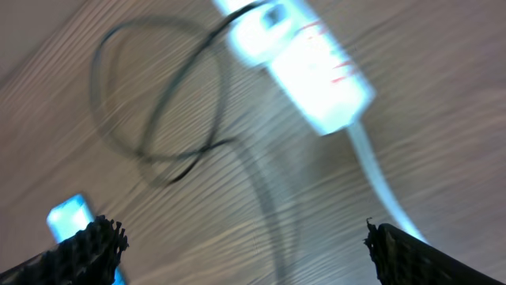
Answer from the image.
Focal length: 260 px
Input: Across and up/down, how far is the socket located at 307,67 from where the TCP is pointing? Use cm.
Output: 6.0 centimeters right, 2.9 centimeters up
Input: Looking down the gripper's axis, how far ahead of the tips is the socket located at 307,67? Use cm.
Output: around 21.3 centimeters
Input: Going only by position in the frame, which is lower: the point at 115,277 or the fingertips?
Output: the point at 115,277
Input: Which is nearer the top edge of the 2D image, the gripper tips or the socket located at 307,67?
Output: the socket located at 307,67
